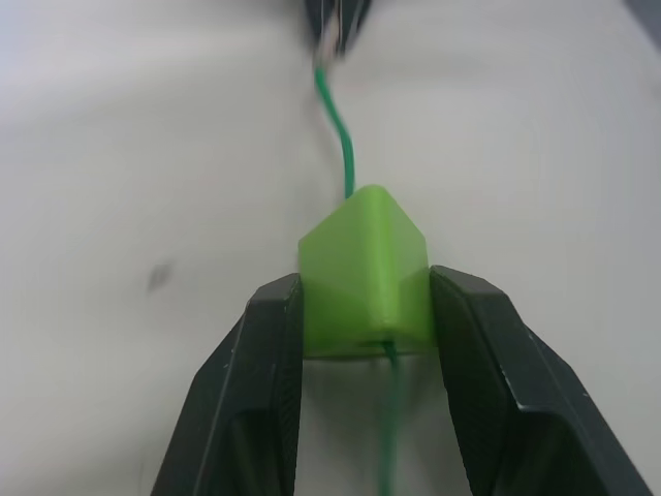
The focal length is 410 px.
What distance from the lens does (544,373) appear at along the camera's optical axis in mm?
61

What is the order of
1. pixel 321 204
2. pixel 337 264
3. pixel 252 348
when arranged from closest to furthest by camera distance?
pixel 252 348, pixel 337 264, pixel 321 204

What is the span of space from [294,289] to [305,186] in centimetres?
4.0

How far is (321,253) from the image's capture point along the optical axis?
0.093 m

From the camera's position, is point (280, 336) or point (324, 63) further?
point (324, 63)

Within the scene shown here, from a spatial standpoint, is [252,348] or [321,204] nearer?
[252,348]

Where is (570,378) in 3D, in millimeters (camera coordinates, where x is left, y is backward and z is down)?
(-37, -61, 20)

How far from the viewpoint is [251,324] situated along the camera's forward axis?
0.071 meters

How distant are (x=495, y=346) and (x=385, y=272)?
0.024m

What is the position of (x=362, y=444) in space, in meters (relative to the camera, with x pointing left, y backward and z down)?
(-0.006, -0.085, 0.042)

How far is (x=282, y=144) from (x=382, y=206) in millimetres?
47

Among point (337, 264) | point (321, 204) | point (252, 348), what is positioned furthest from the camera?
point (321, 204)

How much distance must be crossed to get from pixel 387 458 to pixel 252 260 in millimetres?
56

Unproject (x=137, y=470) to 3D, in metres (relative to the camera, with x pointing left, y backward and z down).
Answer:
(0.041, -0.086, 0.048)

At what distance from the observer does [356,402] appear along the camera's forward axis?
91 mm

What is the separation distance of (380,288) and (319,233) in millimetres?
25

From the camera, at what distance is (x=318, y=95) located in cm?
12.8

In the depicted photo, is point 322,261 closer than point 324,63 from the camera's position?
Yes

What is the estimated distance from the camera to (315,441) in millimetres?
86

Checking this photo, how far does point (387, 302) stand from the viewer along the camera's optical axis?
7.6 cm

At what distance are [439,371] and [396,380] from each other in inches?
0.41

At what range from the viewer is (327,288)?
0.087m

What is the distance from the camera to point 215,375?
0.064 m
